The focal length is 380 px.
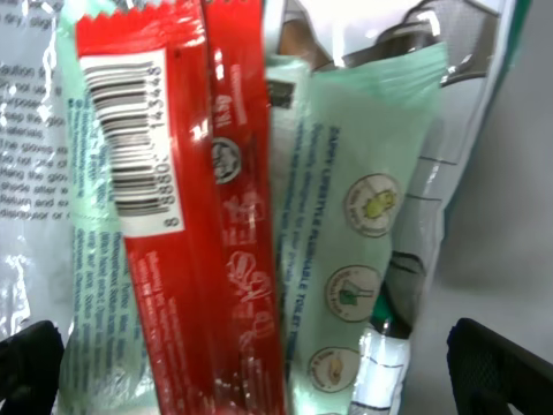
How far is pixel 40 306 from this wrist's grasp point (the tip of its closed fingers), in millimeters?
59

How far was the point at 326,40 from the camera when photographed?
75 millimetres

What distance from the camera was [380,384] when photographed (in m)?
0.09

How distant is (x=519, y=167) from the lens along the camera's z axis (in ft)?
0.36

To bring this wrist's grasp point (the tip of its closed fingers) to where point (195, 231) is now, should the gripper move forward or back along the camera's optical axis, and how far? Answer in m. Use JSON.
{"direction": "back", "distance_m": 0.022}

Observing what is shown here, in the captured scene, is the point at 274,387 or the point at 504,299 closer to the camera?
the point at 274,387

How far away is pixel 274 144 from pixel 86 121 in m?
0.04

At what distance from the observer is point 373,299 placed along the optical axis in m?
0.08

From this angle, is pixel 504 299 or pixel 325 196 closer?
pixel 325 196

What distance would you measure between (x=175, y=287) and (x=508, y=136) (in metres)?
0.10

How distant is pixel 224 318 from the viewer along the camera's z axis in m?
0.08

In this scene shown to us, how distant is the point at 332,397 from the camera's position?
86mm

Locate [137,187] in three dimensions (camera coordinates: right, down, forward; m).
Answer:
(-0.027, -0.004, 0.072)

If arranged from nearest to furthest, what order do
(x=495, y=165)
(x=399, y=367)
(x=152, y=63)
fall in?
1. (x=152, y=63)
2. (x=399, y=367)
3. (x=495, y=165)

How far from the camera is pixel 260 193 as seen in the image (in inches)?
2.87

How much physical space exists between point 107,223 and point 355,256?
54 millimetres

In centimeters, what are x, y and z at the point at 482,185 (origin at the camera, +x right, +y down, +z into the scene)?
(5.9, -0.6, 11.0)

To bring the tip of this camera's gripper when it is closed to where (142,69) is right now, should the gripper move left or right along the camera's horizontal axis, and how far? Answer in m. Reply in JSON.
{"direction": "left", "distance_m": 0.019}

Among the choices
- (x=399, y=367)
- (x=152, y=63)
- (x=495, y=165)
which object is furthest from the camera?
(x=495, y=165)

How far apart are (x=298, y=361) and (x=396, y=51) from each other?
0.226ft

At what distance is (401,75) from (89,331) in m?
0.09

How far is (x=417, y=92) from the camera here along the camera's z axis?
7.6 cm

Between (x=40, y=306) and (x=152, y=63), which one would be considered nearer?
(x=152, y=63)

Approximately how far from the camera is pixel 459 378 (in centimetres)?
9.1

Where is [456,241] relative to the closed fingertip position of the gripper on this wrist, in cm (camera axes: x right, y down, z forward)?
(6.0, -2.4, 2.0)

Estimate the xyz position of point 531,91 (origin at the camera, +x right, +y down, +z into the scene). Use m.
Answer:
(0.069, -0.031, 0.103)

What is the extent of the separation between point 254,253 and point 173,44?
4.2 centimetres
